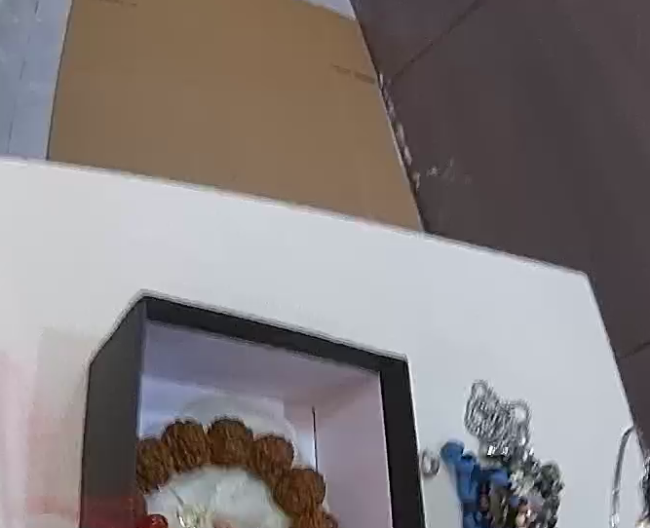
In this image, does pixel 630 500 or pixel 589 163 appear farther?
pixel 589 163

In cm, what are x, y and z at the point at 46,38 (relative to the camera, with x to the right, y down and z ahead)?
(-44.5, -39.1, 86.4)

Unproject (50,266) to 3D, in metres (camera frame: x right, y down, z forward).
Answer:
(-0.107, -0.003, 0.219)

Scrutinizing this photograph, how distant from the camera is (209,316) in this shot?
185 millimetres

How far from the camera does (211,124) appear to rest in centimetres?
97.2

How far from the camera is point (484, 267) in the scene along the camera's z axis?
15.59 inches

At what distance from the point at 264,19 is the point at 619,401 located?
1077 mm

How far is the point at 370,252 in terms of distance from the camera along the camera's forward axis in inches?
13.18

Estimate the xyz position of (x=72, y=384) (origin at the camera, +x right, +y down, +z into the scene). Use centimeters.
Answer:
(-9.2, 4.1, 20.1)

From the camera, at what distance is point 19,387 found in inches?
7.43

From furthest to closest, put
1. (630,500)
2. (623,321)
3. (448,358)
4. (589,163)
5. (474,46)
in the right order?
(474,46) → (589,163) → (623,321) → (630,500) → (448,358)

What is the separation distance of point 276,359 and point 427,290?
0.160m

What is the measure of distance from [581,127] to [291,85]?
1.793 ft

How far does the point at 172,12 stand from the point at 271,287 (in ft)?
3.187

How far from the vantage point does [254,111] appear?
105.0 centimetres

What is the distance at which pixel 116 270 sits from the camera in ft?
0.773

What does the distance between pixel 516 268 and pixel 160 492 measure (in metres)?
0.311

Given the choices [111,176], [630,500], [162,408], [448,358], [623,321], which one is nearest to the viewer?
[162,408]

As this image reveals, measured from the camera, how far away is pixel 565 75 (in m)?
0.944

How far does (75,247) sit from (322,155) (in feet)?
2.922

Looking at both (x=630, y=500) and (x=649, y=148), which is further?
(x=649, y=148)

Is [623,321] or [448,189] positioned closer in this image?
[623,321]

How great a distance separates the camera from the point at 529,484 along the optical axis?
29.5cm
